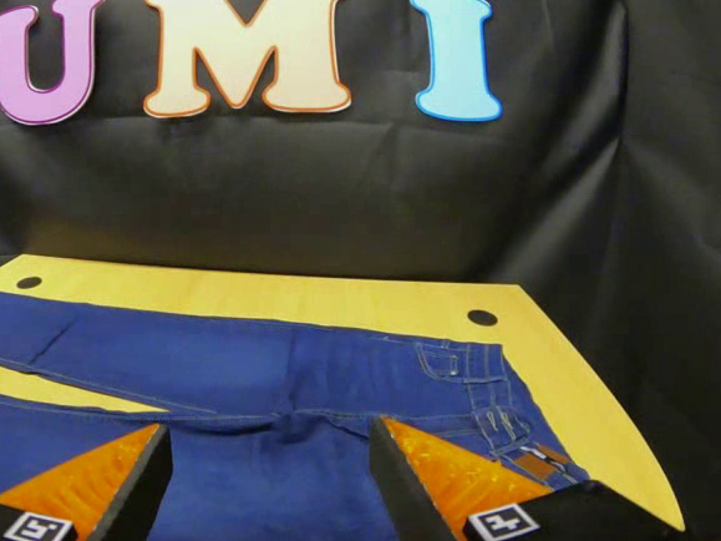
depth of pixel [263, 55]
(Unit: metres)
About 0.577 m
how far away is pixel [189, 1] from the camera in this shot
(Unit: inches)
About 19.6 in
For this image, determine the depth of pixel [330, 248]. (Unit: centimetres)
About 76.9 cm
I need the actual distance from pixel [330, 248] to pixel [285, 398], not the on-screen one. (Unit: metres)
About 0.411 m
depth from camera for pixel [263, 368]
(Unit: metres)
About 0.463 m
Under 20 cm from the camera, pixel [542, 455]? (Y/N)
N
